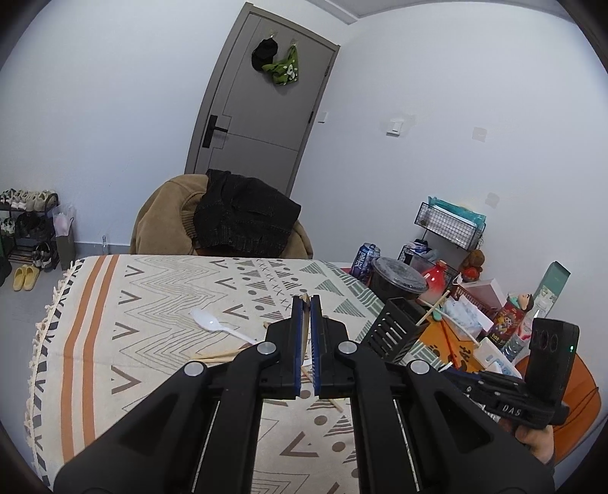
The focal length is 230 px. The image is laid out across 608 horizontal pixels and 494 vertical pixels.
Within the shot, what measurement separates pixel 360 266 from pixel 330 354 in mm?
584

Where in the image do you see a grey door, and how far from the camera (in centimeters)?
(258, 106), 147.5 centimeters

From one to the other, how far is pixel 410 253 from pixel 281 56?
161.2cm

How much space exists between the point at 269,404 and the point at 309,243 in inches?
21.70

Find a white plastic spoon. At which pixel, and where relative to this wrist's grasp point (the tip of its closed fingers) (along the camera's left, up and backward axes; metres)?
(213,325), offset (0.143, -0.095, -0.204)

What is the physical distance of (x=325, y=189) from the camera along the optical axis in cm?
158.6

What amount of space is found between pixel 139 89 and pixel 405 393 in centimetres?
176.9

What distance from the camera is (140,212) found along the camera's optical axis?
518 mm

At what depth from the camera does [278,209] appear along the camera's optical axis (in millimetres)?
680

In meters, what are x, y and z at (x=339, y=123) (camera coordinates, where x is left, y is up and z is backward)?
(-0.249, 0.848, -1.486)

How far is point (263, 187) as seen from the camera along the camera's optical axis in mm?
699

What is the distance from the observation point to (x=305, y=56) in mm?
1407

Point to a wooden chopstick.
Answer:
(304, 331)

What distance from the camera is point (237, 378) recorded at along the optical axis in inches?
2.51

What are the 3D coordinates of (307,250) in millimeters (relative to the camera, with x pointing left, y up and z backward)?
(-11, -24, -749)

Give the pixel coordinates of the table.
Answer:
(114, 304)

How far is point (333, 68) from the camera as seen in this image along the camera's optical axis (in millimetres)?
1535

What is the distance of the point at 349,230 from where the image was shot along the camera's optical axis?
4.576 ft

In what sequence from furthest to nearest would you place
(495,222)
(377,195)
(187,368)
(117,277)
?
(377,195) > (495,222) > (117,277) > (187,368)

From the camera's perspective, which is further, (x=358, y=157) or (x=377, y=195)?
(x=358, y=157)

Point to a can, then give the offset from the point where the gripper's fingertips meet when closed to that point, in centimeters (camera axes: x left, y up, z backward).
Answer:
(365, 258), offset (-17.1, -0.9, -50.4)

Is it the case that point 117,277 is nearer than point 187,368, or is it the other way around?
point 187,368
